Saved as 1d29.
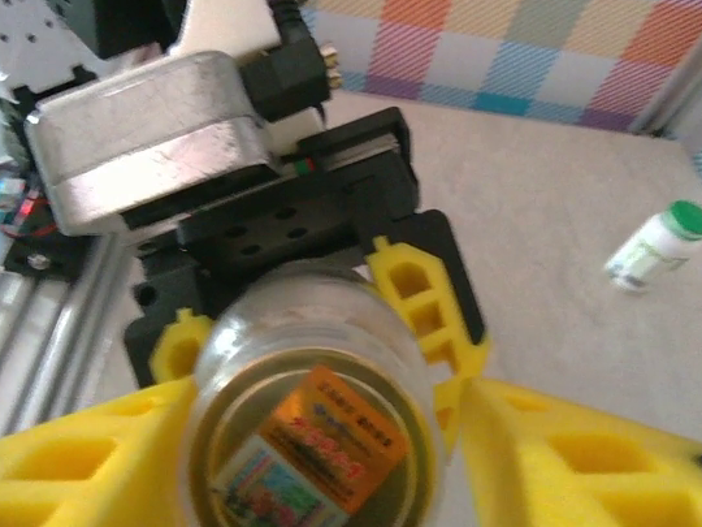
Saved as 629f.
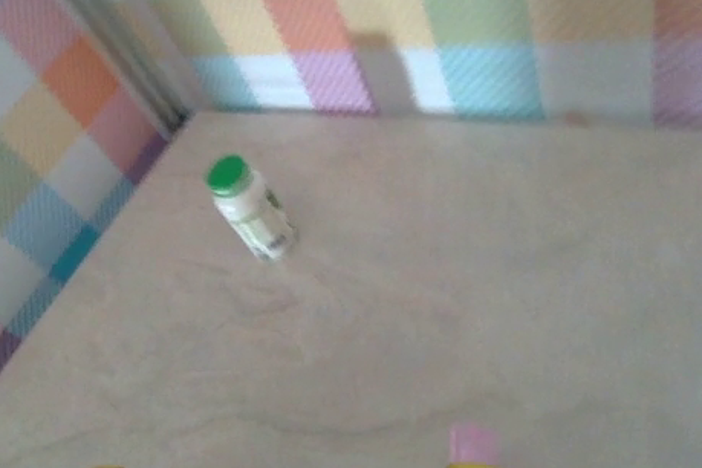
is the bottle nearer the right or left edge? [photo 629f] Left
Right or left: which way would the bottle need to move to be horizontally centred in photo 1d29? Left
